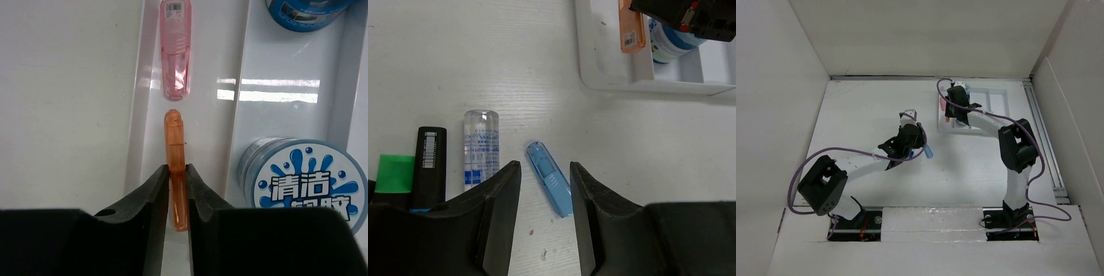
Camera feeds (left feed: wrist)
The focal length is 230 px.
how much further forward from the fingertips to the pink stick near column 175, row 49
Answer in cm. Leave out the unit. 10.4
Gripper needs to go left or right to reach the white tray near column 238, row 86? right
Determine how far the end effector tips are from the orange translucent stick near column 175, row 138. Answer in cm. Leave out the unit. 2.3
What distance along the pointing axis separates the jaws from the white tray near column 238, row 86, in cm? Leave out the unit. 7.9
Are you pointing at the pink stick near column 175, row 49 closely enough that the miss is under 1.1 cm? No.
